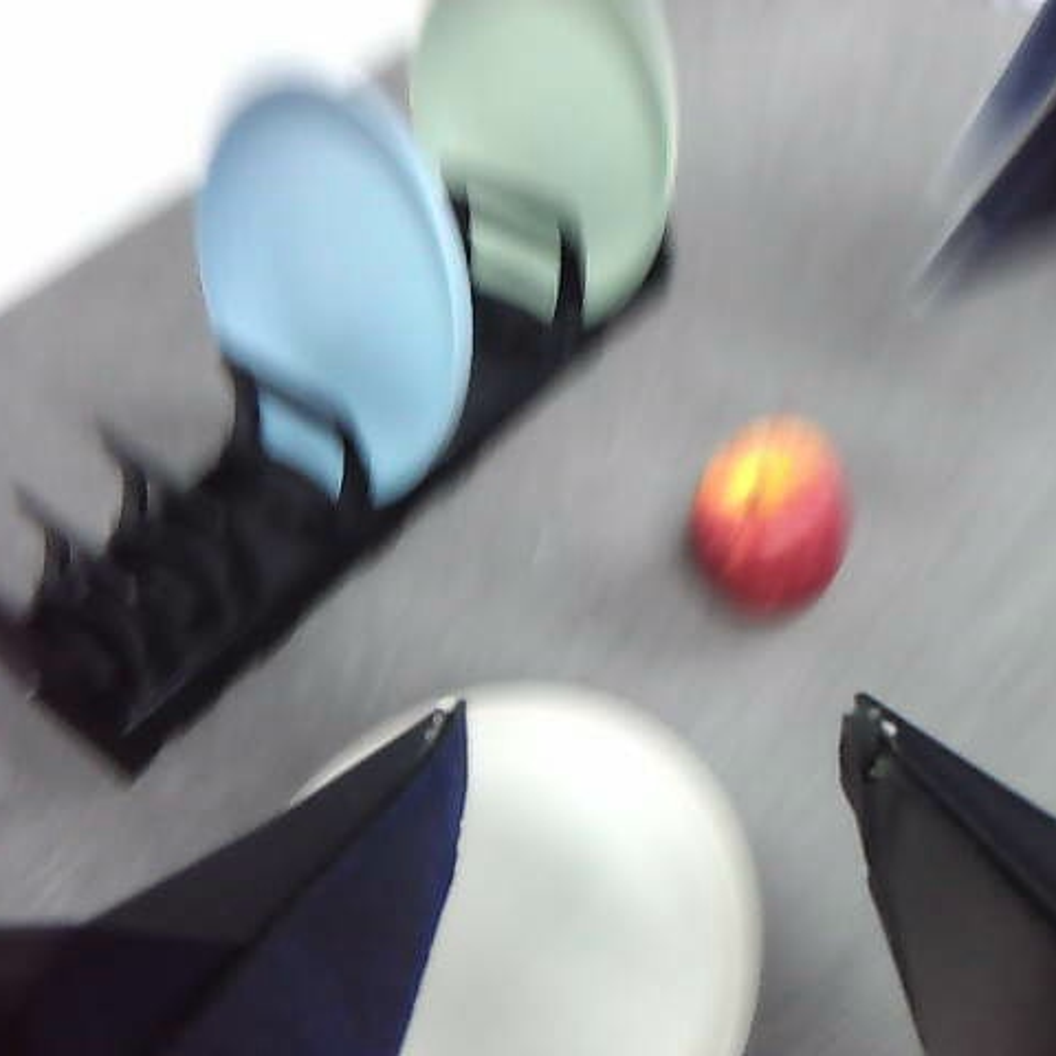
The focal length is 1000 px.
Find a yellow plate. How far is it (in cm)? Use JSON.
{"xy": [599, 881], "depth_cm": 40.0}
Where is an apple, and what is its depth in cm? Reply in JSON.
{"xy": [771, 513], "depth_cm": 42.4}
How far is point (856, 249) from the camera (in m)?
0.627
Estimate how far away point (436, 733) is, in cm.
11.9
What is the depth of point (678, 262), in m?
0.643
